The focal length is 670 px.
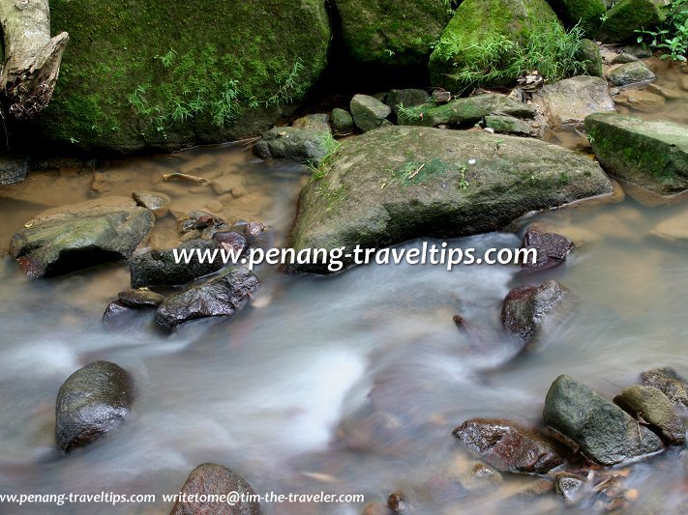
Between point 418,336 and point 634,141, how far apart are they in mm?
2669

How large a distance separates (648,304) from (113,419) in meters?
3.56

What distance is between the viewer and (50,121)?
625cm

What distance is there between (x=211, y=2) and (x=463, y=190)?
10.1ft

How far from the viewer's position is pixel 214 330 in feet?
15.5

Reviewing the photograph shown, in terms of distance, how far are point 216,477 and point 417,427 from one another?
1174mm

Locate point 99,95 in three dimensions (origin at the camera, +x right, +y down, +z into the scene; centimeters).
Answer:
(-229, -152, 628)

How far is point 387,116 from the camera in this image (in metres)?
6.78

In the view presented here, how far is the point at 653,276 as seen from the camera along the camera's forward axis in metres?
4.77

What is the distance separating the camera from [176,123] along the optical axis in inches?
259

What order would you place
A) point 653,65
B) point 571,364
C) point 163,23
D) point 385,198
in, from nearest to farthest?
1. point 571,364
2. point 385,198
3. point 163,23
4. point 653,65

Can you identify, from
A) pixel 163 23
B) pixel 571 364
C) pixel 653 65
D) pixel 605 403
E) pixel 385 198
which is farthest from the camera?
pixel 653 65

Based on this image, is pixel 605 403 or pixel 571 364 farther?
pixel 571 364

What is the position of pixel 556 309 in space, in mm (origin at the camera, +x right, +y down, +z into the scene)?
(1429, 351, 4453)

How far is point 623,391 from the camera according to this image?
3.69m

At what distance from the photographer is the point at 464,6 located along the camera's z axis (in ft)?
23.0

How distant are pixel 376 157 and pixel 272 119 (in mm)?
1737

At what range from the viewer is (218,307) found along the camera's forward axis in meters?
4.80

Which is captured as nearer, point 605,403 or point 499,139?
point 605,403

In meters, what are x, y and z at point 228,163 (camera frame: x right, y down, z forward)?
(-1.12, -0.92, 6.53)

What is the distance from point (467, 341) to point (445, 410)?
2.02ft

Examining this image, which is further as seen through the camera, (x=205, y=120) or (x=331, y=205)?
(x=205, y=120)

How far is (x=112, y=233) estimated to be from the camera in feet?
17.5
